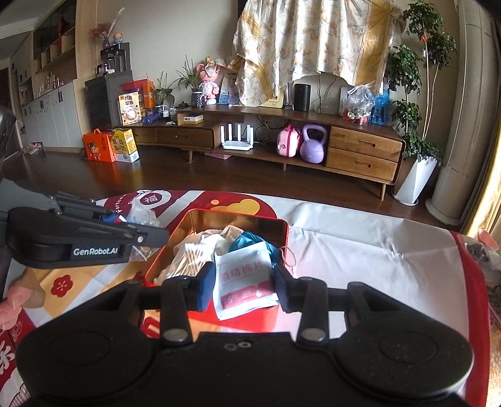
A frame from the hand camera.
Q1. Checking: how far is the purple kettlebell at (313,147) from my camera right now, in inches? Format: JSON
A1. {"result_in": 57.5}

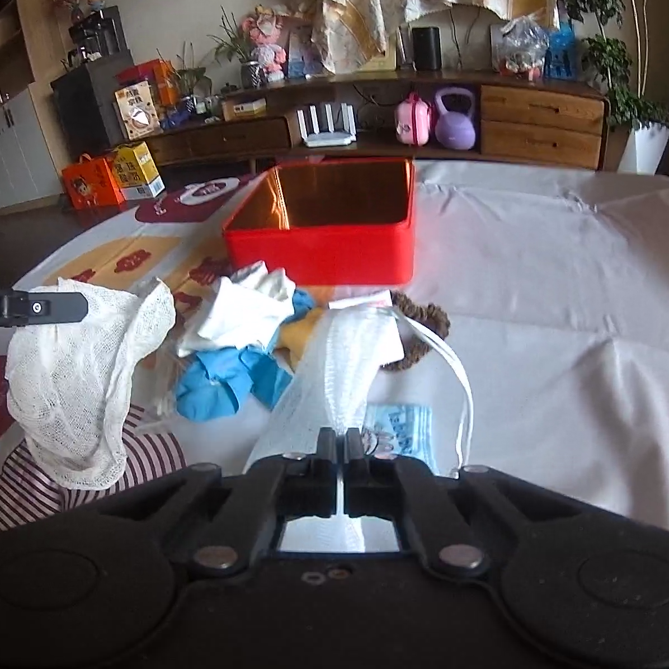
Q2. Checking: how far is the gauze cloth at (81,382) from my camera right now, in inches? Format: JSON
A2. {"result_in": 8.7}

